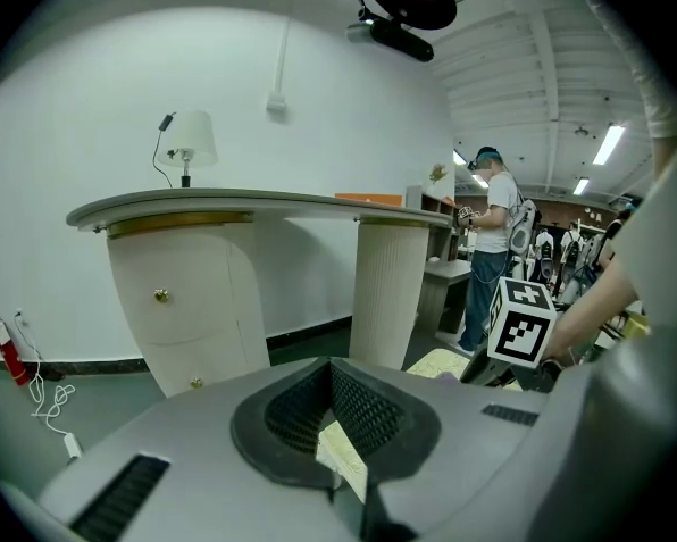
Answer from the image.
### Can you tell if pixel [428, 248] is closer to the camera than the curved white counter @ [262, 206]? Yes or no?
no

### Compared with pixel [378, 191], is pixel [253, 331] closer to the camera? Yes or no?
yes

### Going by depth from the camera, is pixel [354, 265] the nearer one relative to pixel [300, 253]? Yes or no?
no

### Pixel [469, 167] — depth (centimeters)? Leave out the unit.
331.3

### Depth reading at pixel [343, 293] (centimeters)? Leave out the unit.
111.7

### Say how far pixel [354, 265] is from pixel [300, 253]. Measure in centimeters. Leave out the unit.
38.2

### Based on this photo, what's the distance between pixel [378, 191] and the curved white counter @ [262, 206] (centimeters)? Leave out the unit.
101.9

